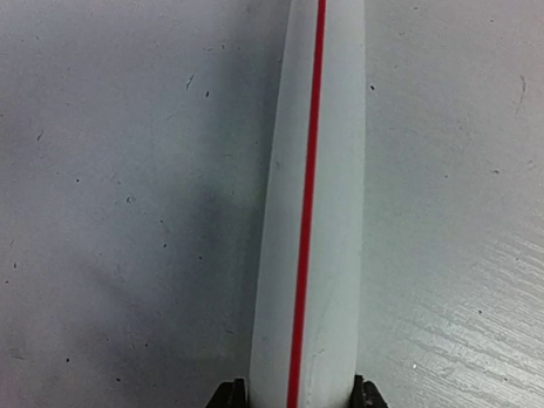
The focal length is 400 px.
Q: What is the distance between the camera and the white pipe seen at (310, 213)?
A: 10.4 centimetres
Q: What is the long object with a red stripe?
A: It looks like a smooth white tube or rod with a red line along its length.
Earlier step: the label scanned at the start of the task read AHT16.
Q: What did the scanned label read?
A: It read AHT16.
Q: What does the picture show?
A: A white, red-striped tube-like object extends from the bottom to the top of the view over a scuffed pale surface, with dark gripper tips at the bottom edge.
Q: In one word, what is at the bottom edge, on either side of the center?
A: Gripper
